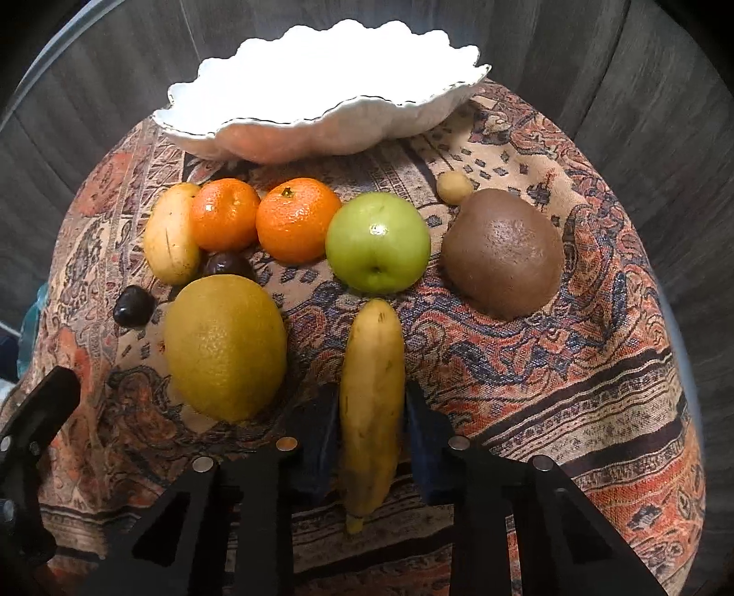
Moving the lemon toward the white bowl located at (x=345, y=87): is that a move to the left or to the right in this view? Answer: right
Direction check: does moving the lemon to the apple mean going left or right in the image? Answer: right
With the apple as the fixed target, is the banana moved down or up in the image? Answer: up
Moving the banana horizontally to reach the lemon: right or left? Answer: left
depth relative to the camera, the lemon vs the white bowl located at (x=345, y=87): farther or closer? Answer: closer
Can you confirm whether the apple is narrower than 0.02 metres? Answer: nope
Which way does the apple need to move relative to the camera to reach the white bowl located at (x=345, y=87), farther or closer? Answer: farther
